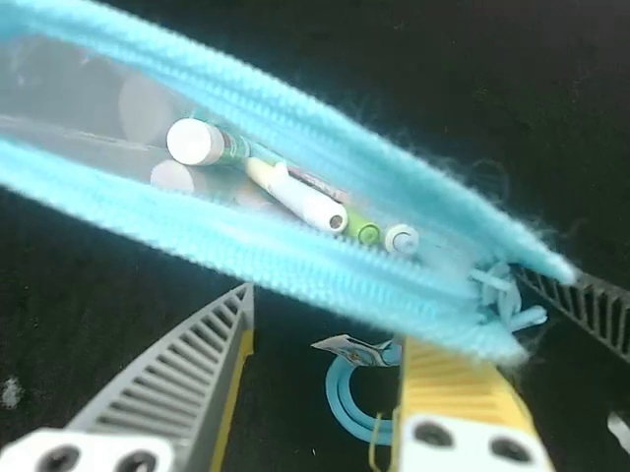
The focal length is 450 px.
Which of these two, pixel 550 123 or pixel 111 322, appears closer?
pixel 111 322

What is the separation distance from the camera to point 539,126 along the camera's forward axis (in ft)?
1.19

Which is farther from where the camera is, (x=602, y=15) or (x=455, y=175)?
(x=602, y=15)

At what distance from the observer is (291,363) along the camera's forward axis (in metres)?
0.23

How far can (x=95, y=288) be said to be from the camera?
241 millimetres

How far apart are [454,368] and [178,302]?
18.5 cm

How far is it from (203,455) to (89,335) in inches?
6.95

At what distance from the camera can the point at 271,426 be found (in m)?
0.22

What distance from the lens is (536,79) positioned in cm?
38.9

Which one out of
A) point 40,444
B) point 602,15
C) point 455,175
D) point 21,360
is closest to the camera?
point 40,444

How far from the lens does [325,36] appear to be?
1.207 ft

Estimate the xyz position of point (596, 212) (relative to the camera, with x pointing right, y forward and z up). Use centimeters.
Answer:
(21.6, 33.3, 1.3)

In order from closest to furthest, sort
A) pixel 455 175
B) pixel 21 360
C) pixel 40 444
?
1. pixel 40 444
2. pixel 21 360
3. pixel 455 175

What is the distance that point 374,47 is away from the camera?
0.37 m

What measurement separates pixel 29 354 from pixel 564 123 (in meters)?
0.41

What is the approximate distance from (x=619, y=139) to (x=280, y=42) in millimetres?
292

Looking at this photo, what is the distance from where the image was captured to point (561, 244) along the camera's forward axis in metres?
0.31

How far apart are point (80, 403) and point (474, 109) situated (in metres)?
0.34

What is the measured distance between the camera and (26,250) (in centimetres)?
24.3

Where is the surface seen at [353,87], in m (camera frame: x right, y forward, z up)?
(0.039, 0.347, 0.111)

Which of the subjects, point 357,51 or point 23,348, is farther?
point 357,51

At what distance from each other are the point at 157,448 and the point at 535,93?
0.41 metres

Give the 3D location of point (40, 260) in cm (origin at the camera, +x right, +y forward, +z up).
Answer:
(-14.2, 24.2, -1.6)
